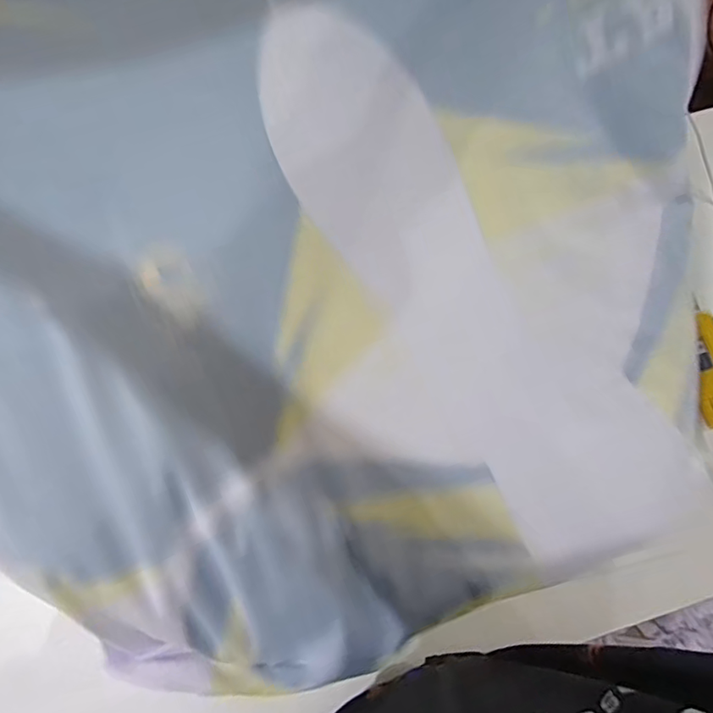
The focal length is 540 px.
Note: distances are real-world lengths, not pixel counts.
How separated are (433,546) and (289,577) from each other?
0.15m

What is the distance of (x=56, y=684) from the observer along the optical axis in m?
0.67

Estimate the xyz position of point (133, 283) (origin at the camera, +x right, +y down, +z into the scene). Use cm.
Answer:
(-18.7, -6.1, 45.0)

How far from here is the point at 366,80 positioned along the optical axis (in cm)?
43.1

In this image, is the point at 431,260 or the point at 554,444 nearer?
the point at 431,260

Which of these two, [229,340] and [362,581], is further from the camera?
[362,581]

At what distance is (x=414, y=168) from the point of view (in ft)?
1.56

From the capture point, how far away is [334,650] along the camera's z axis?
57.9 cm

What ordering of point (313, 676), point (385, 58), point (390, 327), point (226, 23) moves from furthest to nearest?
point (313, 676)
point (390, 327)
point (385, 58)
point (226, 23)

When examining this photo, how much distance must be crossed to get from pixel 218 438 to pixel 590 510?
403 millimetres

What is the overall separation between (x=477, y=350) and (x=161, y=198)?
323 millimetres

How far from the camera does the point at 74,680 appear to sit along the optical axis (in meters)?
0.68

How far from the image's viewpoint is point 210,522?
0.51 meters

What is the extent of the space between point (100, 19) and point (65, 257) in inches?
6.78

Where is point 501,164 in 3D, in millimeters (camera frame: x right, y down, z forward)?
(129, -170, 482)

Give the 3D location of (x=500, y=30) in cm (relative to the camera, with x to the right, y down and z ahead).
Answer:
(11.3, -25.8, 43.0)

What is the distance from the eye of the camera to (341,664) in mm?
583

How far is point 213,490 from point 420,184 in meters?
0.34

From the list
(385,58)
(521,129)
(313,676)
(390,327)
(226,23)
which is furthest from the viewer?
(313,676)

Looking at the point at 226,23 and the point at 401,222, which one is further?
the point at 401,222

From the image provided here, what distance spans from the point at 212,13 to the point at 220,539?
43.6 centimetres

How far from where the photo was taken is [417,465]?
0.56m

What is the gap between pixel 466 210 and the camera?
0.50 meters
